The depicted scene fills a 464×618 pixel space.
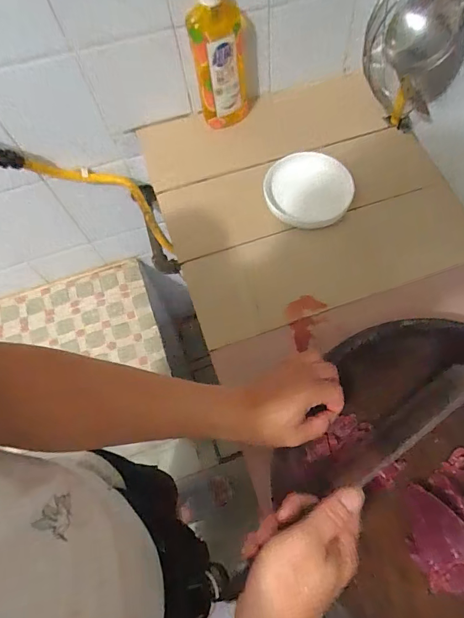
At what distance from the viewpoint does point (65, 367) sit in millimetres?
353

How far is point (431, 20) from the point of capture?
1.538 ft

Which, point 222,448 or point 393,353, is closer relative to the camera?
point 393,353

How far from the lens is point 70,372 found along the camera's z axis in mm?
352

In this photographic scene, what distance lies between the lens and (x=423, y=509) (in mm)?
361

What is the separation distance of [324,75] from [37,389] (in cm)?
75.3

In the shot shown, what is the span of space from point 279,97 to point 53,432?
676 millimetres

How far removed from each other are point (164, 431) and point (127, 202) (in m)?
0.638

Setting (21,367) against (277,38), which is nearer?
(21,367)

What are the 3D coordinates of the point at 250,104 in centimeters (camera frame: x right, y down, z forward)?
(3.9, -36.6, 72.9)

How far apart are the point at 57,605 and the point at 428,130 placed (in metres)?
0.751

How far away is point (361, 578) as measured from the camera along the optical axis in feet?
1.175

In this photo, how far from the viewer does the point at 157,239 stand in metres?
0.788

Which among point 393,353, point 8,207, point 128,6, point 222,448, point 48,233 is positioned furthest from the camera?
point 222,448

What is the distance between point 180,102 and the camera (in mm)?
710

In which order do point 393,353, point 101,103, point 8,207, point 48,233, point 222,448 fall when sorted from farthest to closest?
point 222,448, point 48,233, point 8,207, point 101,103, point 393,353

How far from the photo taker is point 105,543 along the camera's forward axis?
343 millimetres

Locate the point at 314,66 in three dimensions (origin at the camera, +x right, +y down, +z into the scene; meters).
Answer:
(0.161, -0.454, 0.751)

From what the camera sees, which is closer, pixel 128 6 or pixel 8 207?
pixel 128 6

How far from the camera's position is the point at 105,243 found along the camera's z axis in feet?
3.246

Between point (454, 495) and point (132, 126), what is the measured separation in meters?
0.759

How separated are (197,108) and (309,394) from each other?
0.565 m

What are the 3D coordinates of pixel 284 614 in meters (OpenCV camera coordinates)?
(0.036, 0.206, 0.245)
